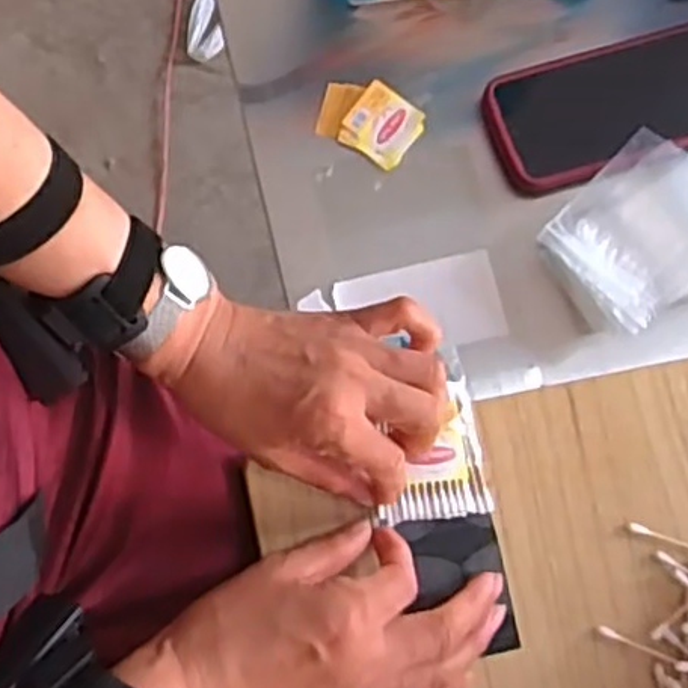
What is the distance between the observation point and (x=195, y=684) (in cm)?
42.9

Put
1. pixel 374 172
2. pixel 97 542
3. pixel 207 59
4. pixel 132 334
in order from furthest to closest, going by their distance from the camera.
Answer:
1. pixel 207 59
2. pixel 374 172
3. pixel 97 542
4. pixel 132 334

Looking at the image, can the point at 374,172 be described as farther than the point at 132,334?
Yes

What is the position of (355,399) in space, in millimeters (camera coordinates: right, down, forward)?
(4, 26, 449)

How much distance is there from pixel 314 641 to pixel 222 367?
0.134 meters

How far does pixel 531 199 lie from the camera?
0.641m

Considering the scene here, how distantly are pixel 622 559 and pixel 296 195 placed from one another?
298 millimetres

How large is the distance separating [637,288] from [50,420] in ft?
1.208

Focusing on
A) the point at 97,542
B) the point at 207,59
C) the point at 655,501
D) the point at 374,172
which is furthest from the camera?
the point at 207,59

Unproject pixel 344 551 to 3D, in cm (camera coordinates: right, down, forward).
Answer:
(-0.2, 10.7, 49.3)

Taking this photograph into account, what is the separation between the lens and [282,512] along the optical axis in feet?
1.722

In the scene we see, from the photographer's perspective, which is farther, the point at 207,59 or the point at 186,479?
the point at 207,59

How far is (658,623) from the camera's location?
529 mm

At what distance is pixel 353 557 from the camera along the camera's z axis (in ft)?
1.626

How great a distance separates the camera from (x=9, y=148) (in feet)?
1.269

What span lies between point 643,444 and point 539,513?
73 millimetres

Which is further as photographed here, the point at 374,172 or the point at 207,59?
the point at 207,59

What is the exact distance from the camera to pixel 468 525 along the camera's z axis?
0.532 m

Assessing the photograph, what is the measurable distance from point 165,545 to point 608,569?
0.794ft

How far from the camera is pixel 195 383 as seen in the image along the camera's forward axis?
459 mm

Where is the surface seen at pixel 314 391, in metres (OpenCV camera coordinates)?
(-0.015, 0.022, 0.445)

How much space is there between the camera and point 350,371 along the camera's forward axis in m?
0.455

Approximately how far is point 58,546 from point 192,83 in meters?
0.828
